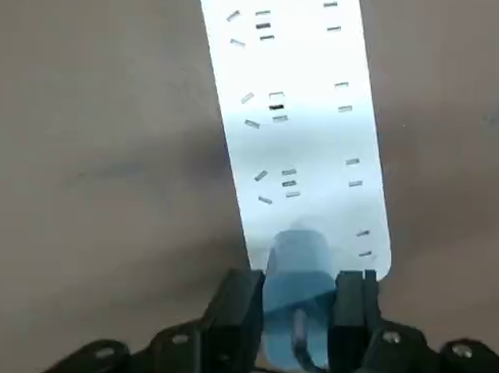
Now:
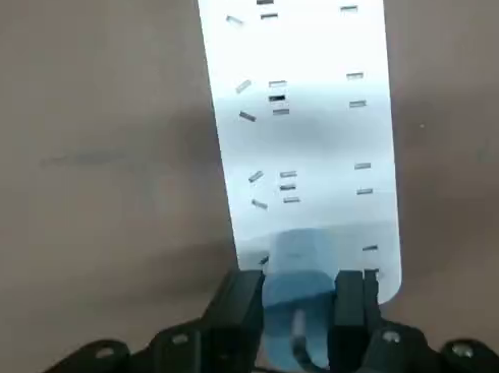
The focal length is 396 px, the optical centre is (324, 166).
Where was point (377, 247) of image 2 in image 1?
[369, 232]
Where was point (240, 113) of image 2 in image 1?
[245, 121]
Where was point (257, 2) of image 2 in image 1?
[256, 27]
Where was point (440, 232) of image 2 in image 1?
[423, 219]
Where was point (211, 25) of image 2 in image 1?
[217, 48]
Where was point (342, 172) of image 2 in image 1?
[335, 168]
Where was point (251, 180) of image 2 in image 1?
[256, 179]
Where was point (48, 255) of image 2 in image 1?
[73, 259]
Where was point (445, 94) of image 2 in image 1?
[419, 98]
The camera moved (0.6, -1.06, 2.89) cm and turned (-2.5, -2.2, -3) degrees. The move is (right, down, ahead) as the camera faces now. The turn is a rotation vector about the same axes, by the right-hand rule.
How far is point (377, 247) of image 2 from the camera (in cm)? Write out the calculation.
Same point in image 1: (369, 232)
Lens distortion: small
Without the rotation = (369, 232) rotated by (2.5, 2.2, 3) degrees = (381, 217)
Disparity in y = 217 - 247 = -30 px
Pixels from centre = 217 - 166 = 51 px
Depth = (focal length * move down - pixels from centre * move ahead) / disparity = (396 * (-1.06) - 51 * 2.89) / (-30) = (-419.76 - 147.39) / (-30) = -567.15 / (-30) = 18.9 cm
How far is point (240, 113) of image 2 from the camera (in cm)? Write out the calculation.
Same point in image 1: (245, 121)
Lens distortion: small
Without the rotation = (245, 121) rotated by (2.5, 2.2, 3) degrees = (263, 100)
Disparity in x = 263 - 240 = 23 px
Pixels from centre = 263 - 324 = -61 px
Depth = (focal length * move right - pixels from centre * move ahead) / disparity = (396 * 0.6 - (-61) * 2.89) / 23 = (237.6 - (-176.29)) / 23 = 413.89 / 23 = 18.0 cm
